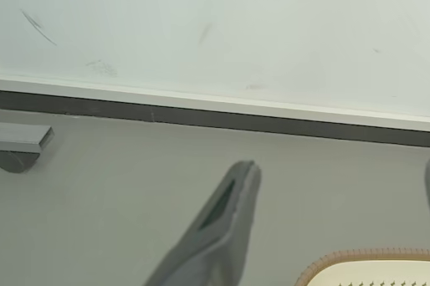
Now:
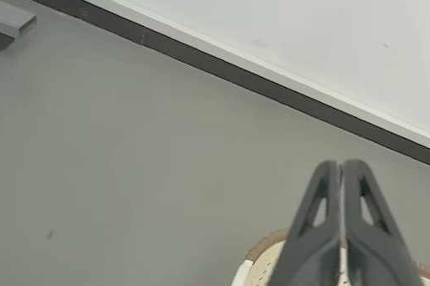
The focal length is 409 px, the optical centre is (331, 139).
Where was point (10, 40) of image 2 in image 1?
[35, 156]
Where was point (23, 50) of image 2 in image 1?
[50, 161]
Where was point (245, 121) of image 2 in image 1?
[266, 162]
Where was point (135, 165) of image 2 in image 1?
[175, 235]
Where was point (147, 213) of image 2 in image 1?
hidden
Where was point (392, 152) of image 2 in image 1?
[417, 148]
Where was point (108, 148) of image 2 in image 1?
[146, 226]
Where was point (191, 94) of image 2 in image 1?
[209, 153]
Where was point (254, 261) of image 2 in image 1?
out of view
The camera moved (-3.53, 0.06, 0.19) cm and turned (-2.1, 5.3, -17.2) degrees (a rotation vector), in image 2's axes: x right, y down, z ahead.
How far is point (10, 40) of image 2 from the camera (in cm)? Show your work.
In image 1: (35, 156)
Lens distortion: too large to triangulate
Depth ≈ 59.7 cm
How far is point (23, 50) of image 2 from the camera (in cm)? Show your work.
In image 1: (50, 161)
Lens distortion: too large to triangulate
Depth ≈ 62.2 cm
